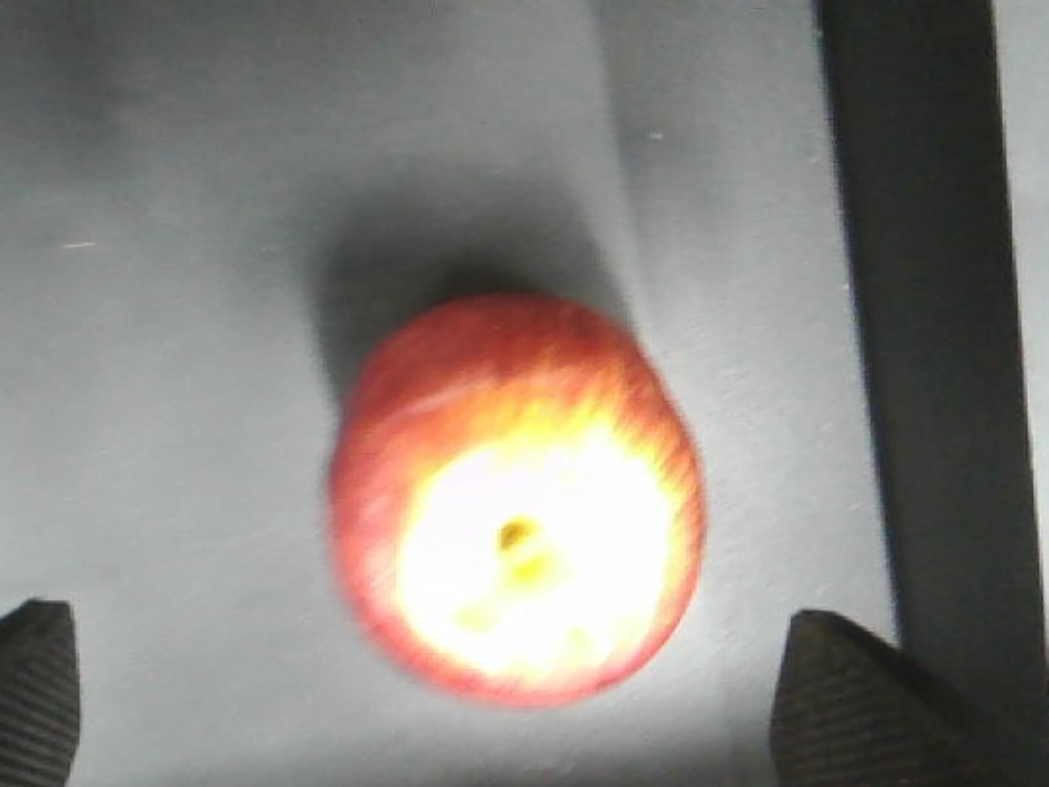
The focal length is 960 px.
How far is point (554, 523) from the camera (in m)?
0.167
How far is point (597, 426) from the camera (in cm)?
16.5
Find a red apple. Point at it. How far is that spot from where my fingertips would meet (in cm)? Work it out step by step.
Where the fingertips would meet: pixel (452, 677), depth ≈ 12.0 cm
Red apple: pixel (517, 496), depth ≈ 16.5 cm
Forward = object depth - fingertip depth = 16.5 - 12.0 = 4.5 cm
Right of the fingertips ≈ 1.1 cm
Down from the fingertips ≈ -2.0 cm
Straight-line distance = sqrt(forward^2 + right^2 + down^2) = sqrt(4.5^2 + 1.1^2 + (-2.0)^2) = 5.0 cm
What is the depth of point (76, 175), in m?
0.219
